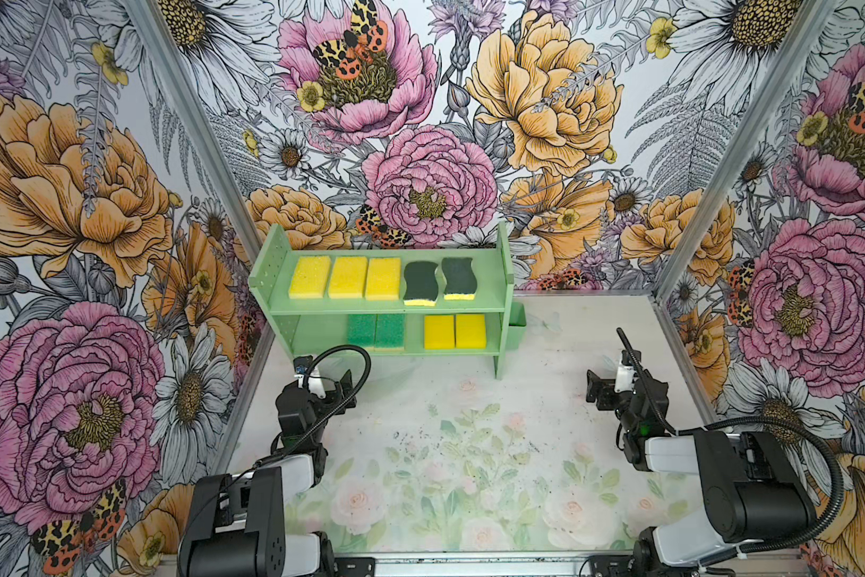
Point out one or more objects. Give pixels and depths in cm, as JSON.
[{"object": "small yellow sponge", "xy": [438, 329], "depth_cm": 96.0}, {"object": "yellow sponge on shelf", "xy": [470, 329], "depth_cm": 96.2}, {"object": "dark green scrub sponge", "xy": [461, 285], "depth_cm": 84.6}]
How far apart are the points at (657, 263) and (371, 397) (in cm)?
92.6
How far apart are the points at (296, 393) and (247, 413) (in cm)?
36.1
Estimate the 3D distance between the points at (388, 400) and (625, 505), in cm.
57.6
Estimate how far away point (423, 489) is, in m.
0.865
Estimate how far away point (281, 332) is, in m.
0.874
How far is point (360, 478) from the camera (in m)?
0.878
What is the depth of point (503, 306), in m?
0.825
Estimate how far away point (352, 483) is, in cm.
87.4
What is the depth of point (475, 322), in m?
0.971
